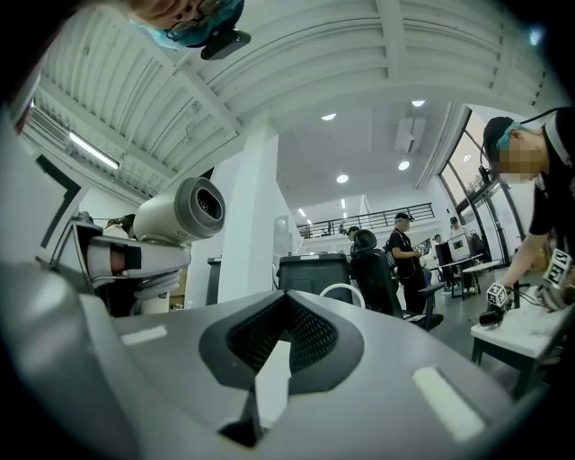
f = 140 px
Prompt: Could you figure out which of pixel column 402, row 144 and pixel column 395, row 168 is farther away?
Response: pixel column 395, row 168

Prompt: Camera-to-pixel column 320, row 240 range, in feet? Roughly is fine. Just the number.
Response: 19

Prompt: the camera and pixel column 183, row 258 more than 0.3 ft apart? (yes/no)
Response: yes

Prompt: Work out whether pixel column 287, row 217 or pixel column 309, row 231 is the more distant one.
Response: pixel column 309, row 231

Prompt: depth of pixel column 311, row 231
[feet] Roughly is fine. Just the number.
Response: 22

